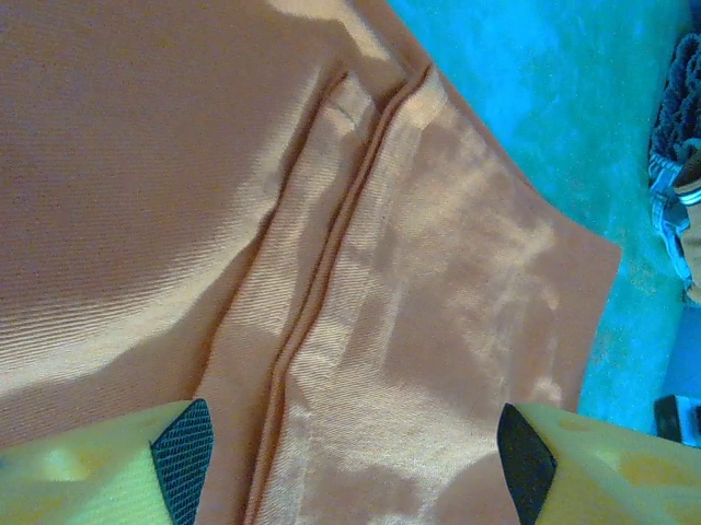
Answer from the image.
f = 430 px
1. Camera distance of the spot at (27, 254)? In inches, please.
4.9in
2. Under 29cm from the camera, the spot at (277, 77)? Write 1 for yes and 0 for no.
1
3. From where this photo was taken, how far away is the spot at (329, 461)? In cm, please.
20.6cm
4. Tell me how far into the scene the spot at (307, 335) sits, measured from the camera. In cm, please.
18.0cm
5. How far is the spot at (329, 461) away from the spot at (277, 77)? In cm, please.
17.3cm
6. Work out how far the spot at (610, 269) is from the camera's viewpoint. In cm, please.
36.2cm
